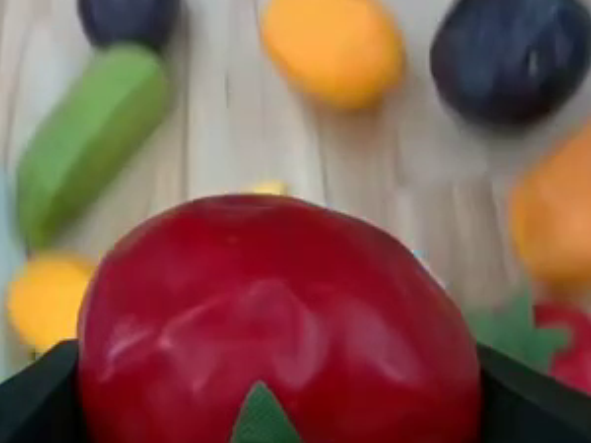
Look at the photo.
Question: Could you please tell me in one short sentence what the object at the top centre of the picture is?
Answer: It is a smooth, rounded yellow-orange object that looks like a toy fruit.

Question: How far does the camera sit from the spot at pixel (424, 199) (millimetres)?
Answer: 322 mm

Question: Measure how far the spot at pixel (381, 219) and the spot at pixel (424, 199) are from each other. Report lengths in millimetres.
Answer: 23 mm

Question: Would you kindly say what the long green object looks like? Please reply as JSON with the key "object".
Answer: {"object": "toy cucumber or zucchini"}

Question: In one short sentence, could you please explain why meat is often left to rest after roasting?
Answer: Resting helps the meat hold on to its juices when it is cut.

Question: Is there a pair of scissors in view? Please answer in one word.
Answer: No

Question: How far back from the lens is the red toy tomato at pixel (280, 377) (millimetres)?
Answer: 76 mm

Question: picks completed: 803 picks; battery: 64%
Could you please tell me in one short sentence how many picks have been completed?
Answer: 803 picks have been completed.

